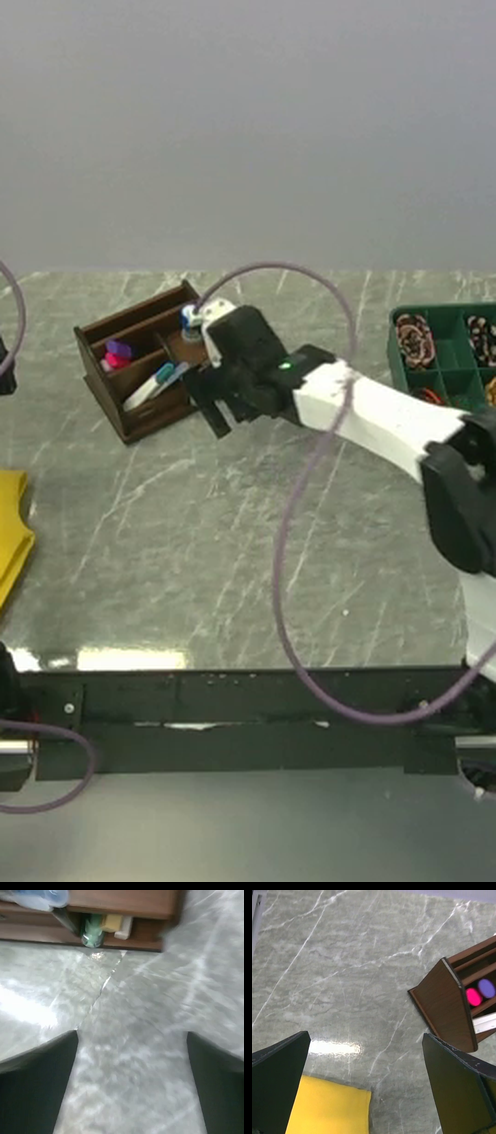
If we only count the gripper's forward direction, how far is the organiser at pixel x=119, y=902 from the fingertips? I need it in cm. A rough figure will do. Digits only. 5
